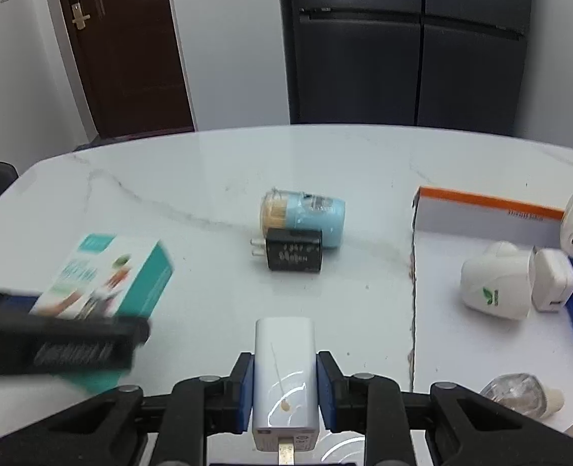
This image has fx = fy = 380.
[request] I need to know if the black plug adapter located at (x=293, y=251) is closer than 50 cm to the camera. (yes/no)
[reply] yes
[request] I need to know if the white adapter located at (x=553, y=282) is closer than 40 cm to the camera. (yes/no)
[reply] yes
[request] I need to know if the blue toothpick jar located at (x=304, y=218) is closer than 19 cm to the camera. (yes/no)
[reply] no
